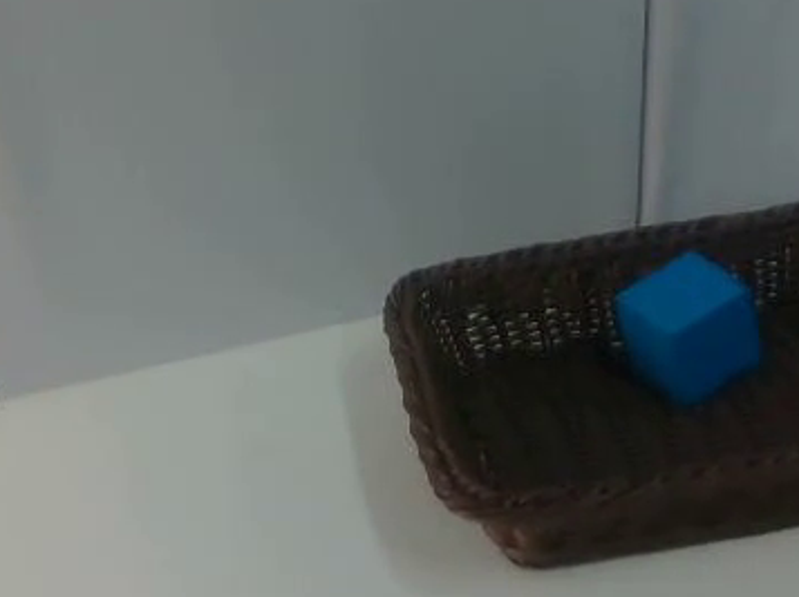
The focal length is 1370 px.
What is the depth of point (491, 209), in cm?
79.2
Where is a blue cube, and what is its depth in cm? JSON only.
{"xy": [685, 316], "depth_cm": 68.5}
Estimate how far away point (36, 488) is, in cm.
73.5
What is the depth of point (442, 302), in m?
0.730
